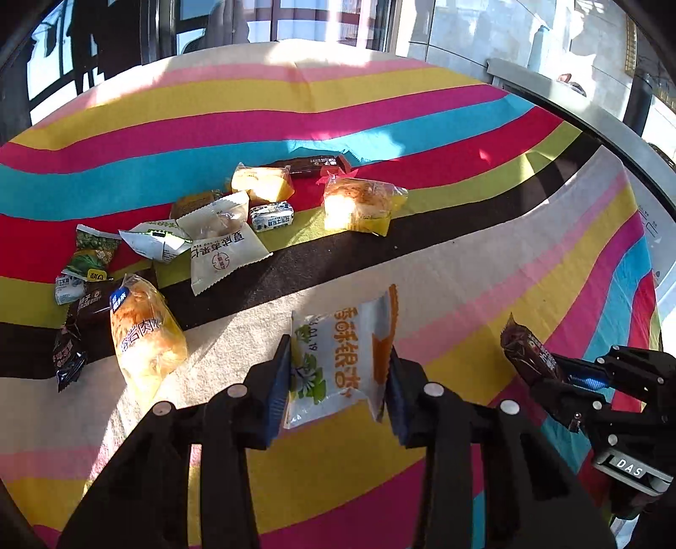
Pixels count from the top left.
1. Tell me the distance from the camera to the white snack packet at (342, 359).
Around 10 cm.
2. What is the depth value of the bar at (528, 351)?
Somewhere near 12 cm.
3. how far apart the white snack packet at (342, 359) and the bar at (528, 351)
~12 cm
